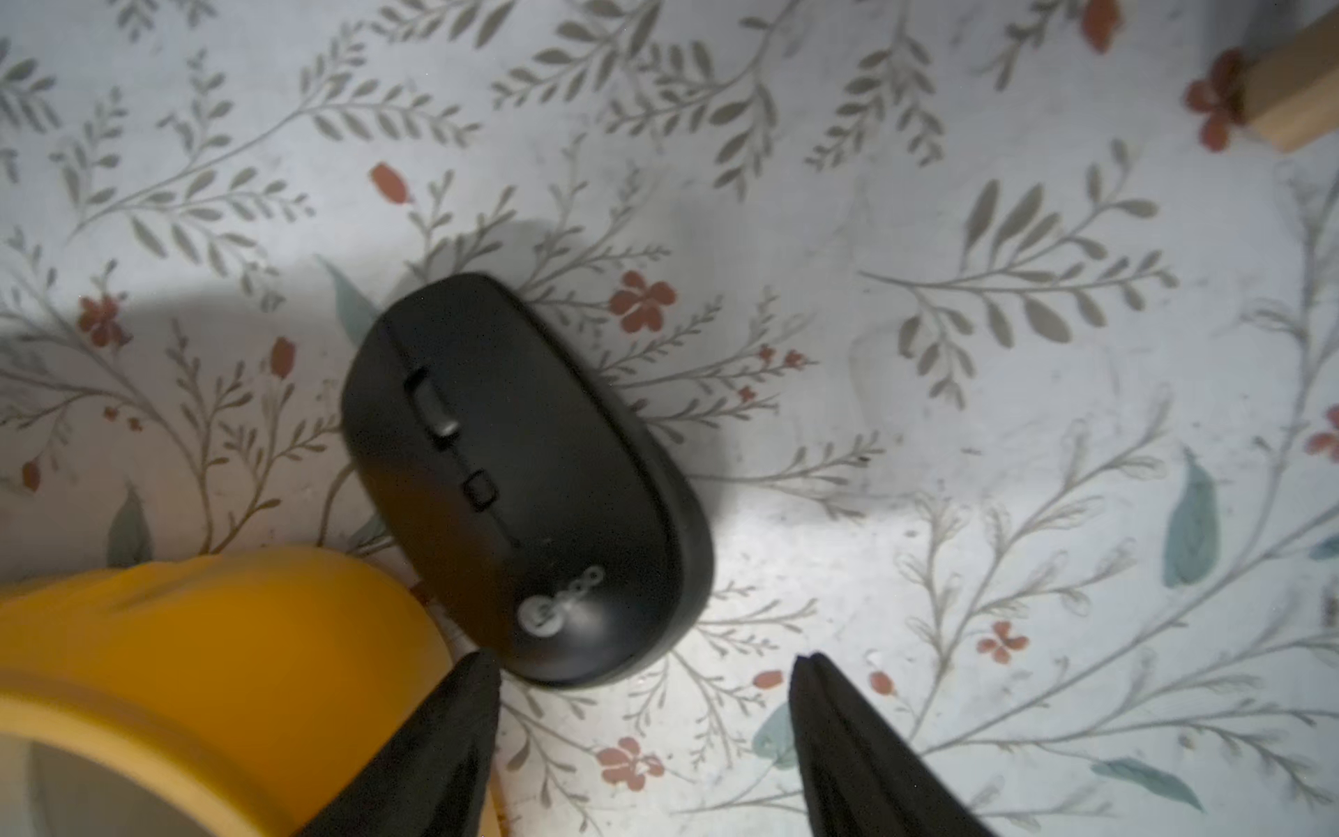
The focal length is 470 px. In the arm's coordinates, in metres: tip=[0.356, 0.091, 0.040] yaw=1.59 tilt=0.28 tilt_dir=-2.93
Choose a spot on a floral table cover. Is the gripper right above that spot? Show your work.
Floral table cover: at (927, 251)
Where the gripper would land: (655, 644)
Gap right in the picture ≈ 0.062 m
Gap up in the picture ≈ 0.082 m
Picture right, in the arm's axes = (cos(yaw), sin(yaw)) = (cos(1.59), sin(1.59)) = (-0.019, 1.000)
Picture up, in the arm's axes = (-sin(yaw), cos(yaw)) = (-1.000, -0.019)
Move = gap right · picture right + gap up · picture up = 0.062 · (-0.019, 1.000) + 0.082 · (-1.000, -0.019) = (-0.083, 0.060) m
Target = tip + move = (0.356, 0.091) + (-0.083, 0.060) = (0.273, 0.151) m
Distance to move = √((-0.083)² + 0.060²) = 0.102 m
Lined up (within 0.02 m)? 0.102 ≥ 0.02, so no
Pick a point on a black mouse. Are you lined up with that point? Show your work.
Black mouse: at (546, 521)
Where the gripper would land: (655, 644)
Gap right in the picture ≈ -0.025 m
Gap up in the picture ≈ 0.025 m
Picture right, in the arm's axes = (cos(yaw), sin(yaw)) = (cos(1.59), sin(1.59)) = (-0.019, 1.000)
Picture up, in the arm's axes = (-sin(yaw), cos(yaw)) = (-1.000, -0.019)
Move = gap right · picture right + gap up · picture up = -0.025 · (-0.019, 1.000) + 0.025 · (-1.000, -0.019) = (-0.025, -0.025) m
Target = tip + move = (0.356, 0.091) + (-0.025, -0.025) = (0.331, 0.066) m
Distance to move = √((-0.025)² + (-0.025)²) = 0.035 m
Lined up (within 0.02 m)? 0.035 ≥ 0.02, so no
